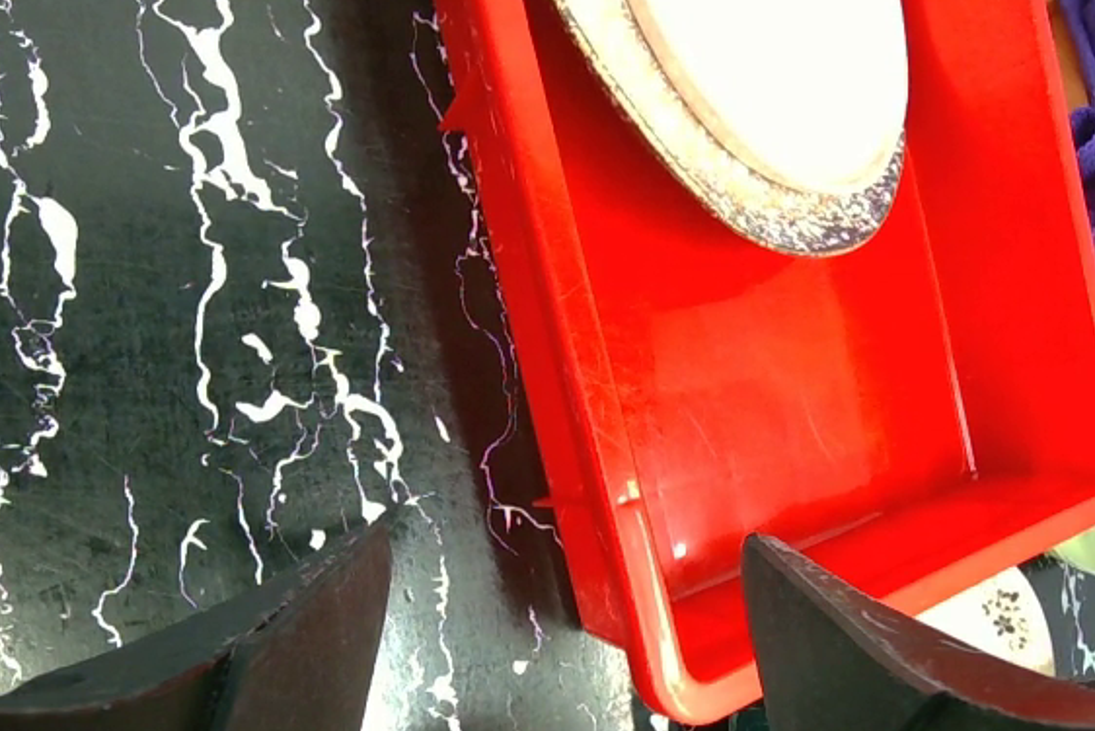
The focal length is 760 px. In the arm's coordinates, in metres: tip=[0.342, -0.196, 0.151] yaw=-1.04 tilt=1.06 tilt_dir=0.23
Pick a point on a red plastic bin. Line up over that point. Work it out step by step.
Red plastic bin: at (899, 406)
Going straight down, the gripper lands at: (386, 546)
Error right in the image ≈ 0.262 m
Error up in the image ≈ 0.077 m
Image right, in the arm's axes = (cos(yaw), sin(yaw)) = (cos(-1.04), sin(-1.04)) = (0.506, -0.862)
Image up, in the arm's axes = (-sin(yaw), cos(yaw)) = (0.862, 0.506)
Move = error right · image right + error up · image up = 0.262 · (0.506, -0.862) + 0.077 · (0.862, 0.506) = (0.199, -0.187) m
Goal = tip + move = (0.342, -0.196) + (0.199, -0.187) = (0.541, -0.383) m
Distance to move = √(0.199² + (-0.187)²) = 0.273 m
Already lined up (within 0.02 m)? 0.273 ≥ 0.02, so no
